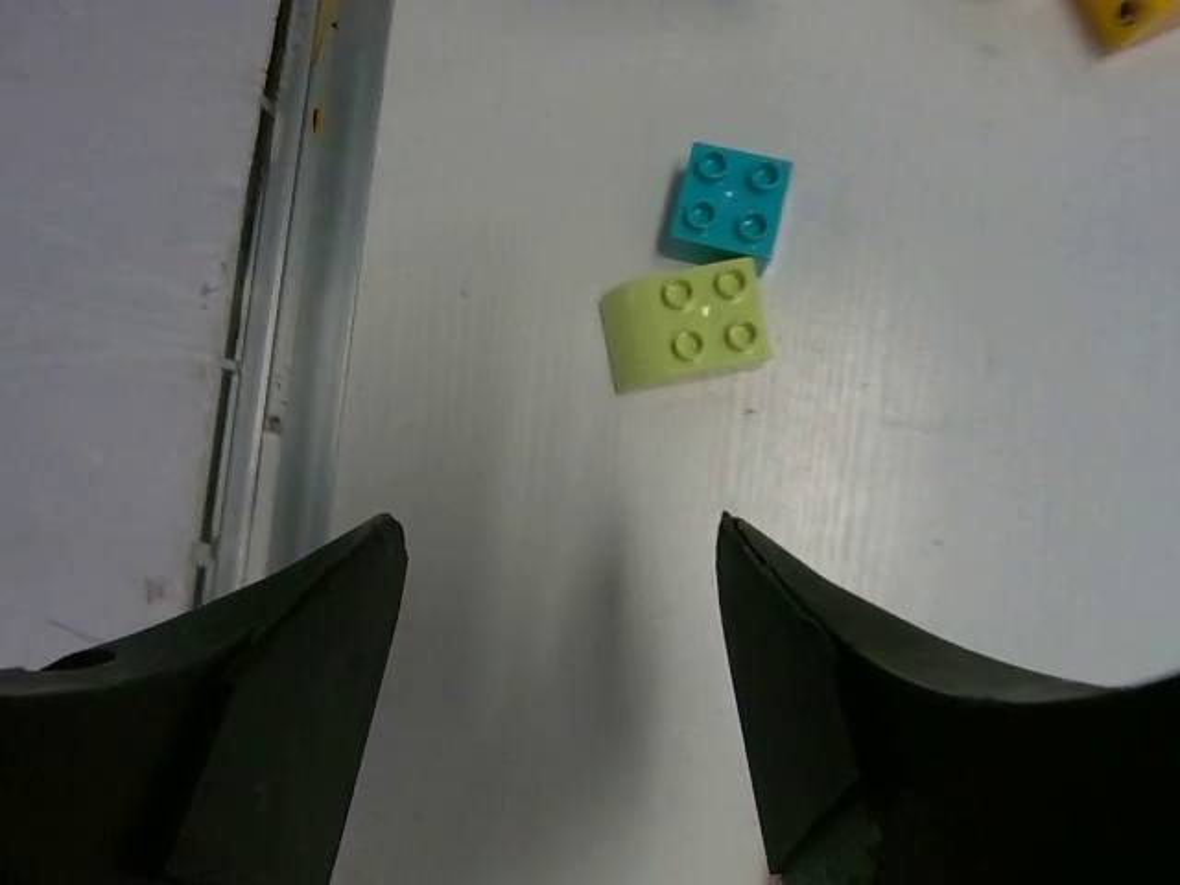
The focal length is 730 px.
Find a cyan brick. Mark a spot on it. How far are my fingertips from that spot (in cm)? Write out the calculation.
Where the fingertips would meet: at (559, 533), depth: about 14.9 cm
Cyan brick: at (729, 201), depth: about 21.8 cm
Ahead = object depth - fingertip depth = 21.8 - 14.9 = 6.9 cm
Right of the fingertips: about 4.8 cm
Down from the fingertips: about -9.3 cm
Distance = sqrt(ahead^2 + right^2 + down^2) = sqrt(6.9^2 + 4.8^2 + (-9.3)^2) = 12.5 cm
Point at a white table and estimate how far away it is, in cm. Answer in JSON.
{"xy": [959, 408], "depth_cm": 22.8}
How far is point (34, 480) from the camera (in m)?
0.24
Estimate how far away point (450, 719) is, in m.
0.23
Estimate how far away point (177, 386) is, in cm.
23.7
